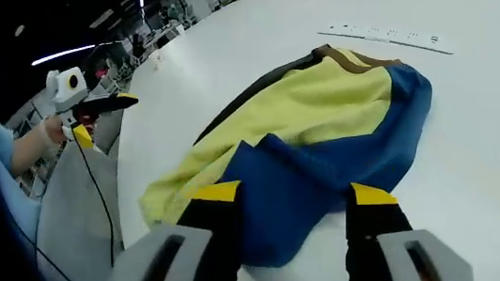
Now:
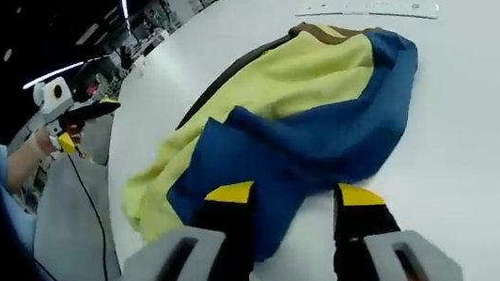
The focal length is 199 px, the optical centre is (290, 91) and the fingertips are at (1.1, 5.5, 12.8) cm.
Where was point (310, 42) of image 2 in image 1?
[334, 68]
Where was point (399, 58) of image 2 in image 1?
[415, 96]
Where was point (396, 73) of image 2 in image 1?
[411, 111]
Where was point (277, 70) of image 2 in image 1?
[302, 94]
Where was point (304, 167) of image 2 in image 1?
[325, 191]
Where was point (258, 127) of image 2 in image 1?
[289, 154]
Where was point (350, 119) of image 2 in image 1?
[366, 151]
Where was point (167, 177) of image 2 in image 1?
[195, 187]
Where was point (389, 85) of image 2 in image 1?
[404, 121]
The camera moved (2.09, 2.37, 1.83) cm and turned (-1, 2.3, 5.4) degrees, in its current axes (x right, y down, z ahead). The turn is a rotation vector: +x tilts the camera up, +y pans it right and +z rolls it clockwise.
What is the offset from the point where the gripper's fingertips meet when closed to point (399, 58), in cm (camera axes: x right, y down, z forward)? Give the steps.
In image 1: (415, 96)
Lens distortion: too large to triangulate
Estimated depth ≈ 17.8 cm
Right of the camera ≈ 11.0 cm
Down from the camera ≈ -3.3 cm
Offset = (right, down, depth) − fingertips = (11.0, -3.3, 17.8) − (1.1, 5.5, 12.8) = (9.9, -8.8, 5.0) cm
Between the fingers? no
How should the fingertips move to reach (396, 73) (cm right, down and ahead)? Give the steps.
In image 1: (411, 111)
Lens distortion: too large to triangulate
Estimated depth ≈ 16.5 cm
Right of the camera ≈ 9.7 cm
Down from the camera ≈ -1.6 cm
Offset = (right, down, depth) − fingertips = (9.7, -1.6, 16.5) − (1.1, 5.5, 12.8) = (8.6, -7.1, 3.7) cm
Between the fingers? no
